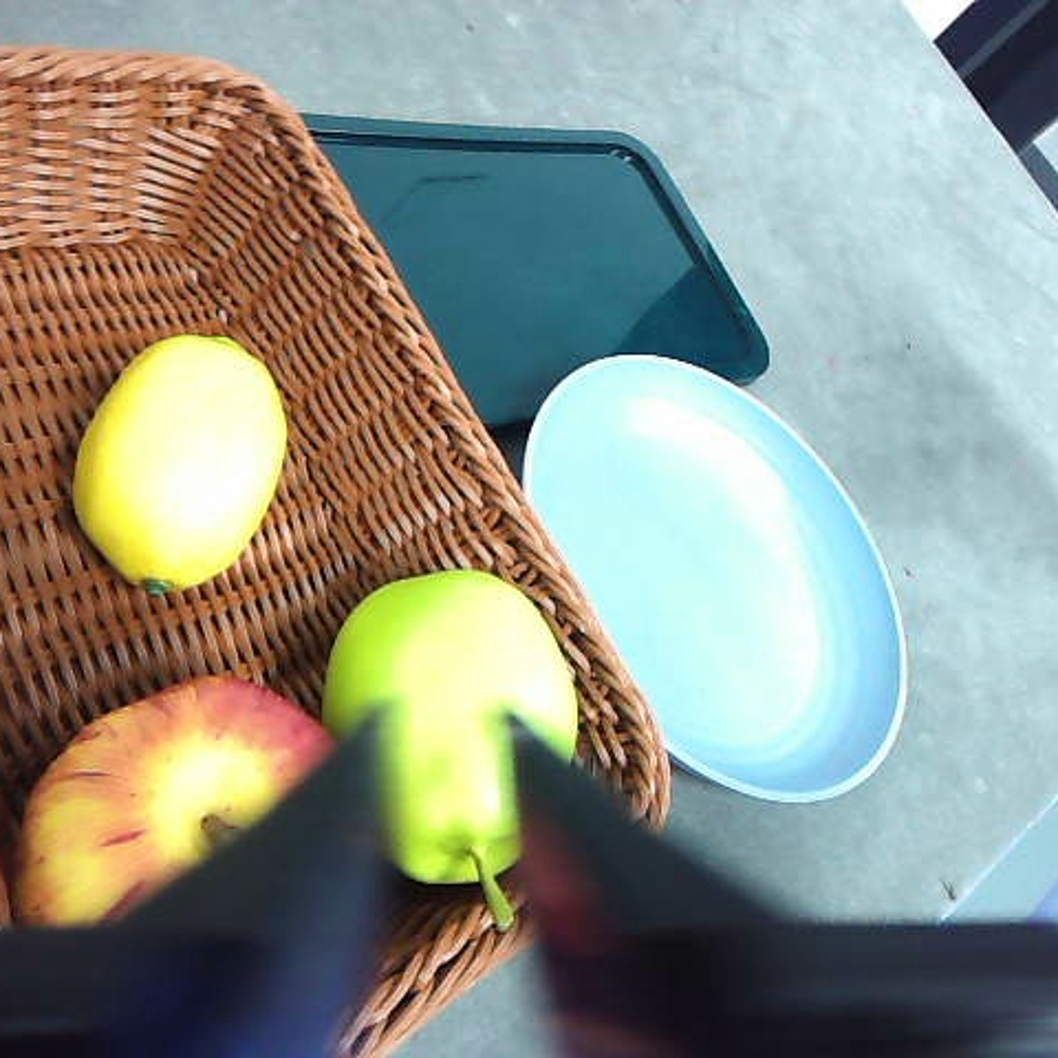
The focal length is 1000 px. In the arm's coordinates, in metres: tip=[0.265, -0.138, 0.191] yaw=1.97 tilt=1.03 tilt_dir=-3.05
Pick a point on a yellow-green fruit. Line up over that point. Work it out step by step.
Yellow-green fruit: at (450, 664)
Where the gripper would land: (136, 1000)
Offset right in the image ≈ 0.050 m
Offset up in the image ≈ 0.069 m
Image right, in the arm's axes = (cos(yaw), sin(yaw)) = (cos(1.97), sin(1.97)) = (-0.389, 0.921)
Image up, in the arm's axes = (-sin(yaw), cos(yaw)) = (-0.921, -0.389)
Move = offset right · image right + offset up · image up = 0.050 · (-0.389, 0.921) + 0.069 · (-0.921, -0.389) = (-0.083, 0.019) m
Target = tip + move = (0.265, -0.138) + (-0.083, 0.019) = (0.182, -0.119) m
Length of the move = √((-0.083)² + 0.019²) = 0.085 m
Lined up before the move (within 0.02 m)? 0.085 ≥ 0.02, so no
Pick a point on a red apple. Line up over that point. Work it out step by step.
Red apple: at (153, 796)
Where the gripper would land: (136, 1000)
Offset right in the image ≈ -0.017 m
Offset up in the image ≈ 0.027 m
Image right, in the arm's axes = (cos(yaw), sin(yaw)) = (cos(1.97), sin(1.97)) = (-0.389, 0.921)
Image up, in the arm's axes = (-sin(yaw), cos(yaw)) = (-0.921, -0.389)
Move = offset right · image right + offset up · image up = -0.017 · (-0.389, 0.921) + 0.027 · (-0.921, -0.389) = (-0.018, -0.026) m
Target = tip + move = (0.265, -0.138) + (-0.018, -0.026) = (0.247, -0.164) m
Length of the move = √((-0.018)² + (-0.026)²) = 0.032 m
Lined up before the move (within 0.02 m)? 0.032 ≥ 0.02, so no
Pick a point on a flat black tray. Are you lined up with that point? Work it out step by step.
Flat black tray: at (541, 243)
Where the gripper would land: (136, 1000)
Offset right in the image ≈ 0.132 m
Offset up in the image ≈ 0.341 m
Image right, in the arm's axes = (cos(yaw), sin(yaw)) = (cos(1.97), sin(1.97)) = (-0.389, 0.921)
Image up, in the arm's axes = (-sin(yaw), cos(yaw)) = (-0.921, -0.389)
Move = offset right · image right + offset up · image up = 0.132 · (-0.389, 0.921) + 0.341 · (-0.921, -0.389) = (-0.365, -0.011) m
Target = tip + move = (0.265, -0.138) + (-0.365, -0.011) = (-0.100, -0.149) m
Length of the move = √((-0.365)² + (-0.011)²) = 0.365 m
Lined up (within 0.02 m)? 0.365 ≥ 0.02, so no
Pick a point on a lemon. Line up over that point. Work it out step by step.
Lemon: at (177, 459)
Where the gripper would land: (136, 1000)
Offset right in the image ≈ -0.023 m (measured in the arm's xy plane; from this camera angle, the point appears right of the landing spot)
Offset up in the image ≈ 0.119 m
Image right, in the arm's axes = (cos(yaw), sin(yaw)) = (cos(1.97), sin(1.97)) = (-0.389, 0.921)
Image up, in the arm's axes = (-sin(yaw), cos(yaw)) = (-0.921, -0.389)
Move = offset right · image right + offset up · image up = -0.023 · (-0.389, 0.921) + 0.119 · (-0.921, -0.389) = (-0.101, -0.067) m
Target = tip + move = (0.265, -0.138) + (-0.101, -0.067) = (0.164, -0.205) m
Length of the move = √((-0.101)² + (-0.067)²) = 0.121 m
Lined up before the move (within 0.02 m)? 0.121 ≥ 0.02, so no
